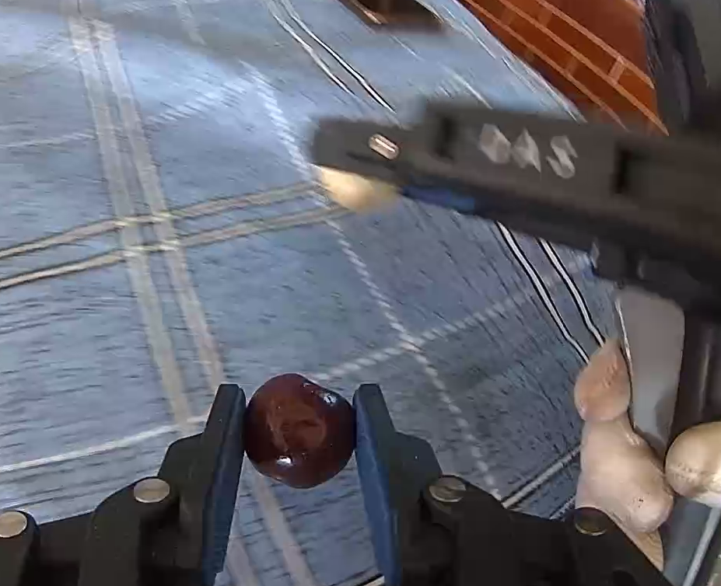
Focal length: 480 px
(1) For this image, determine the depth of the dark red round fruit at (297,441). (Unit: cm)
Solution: 10.4 centimetres
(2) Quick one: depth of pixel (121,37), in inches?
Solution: 8.8 inches
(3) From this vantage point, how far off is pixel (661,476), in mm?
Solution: 102 millimetres
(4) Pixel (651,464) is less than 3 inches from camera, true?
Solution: no
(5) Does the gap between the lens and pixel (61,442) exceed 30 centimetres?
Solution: no
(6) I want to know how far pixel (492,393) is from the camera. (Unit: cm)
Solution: 16.9 centimetres
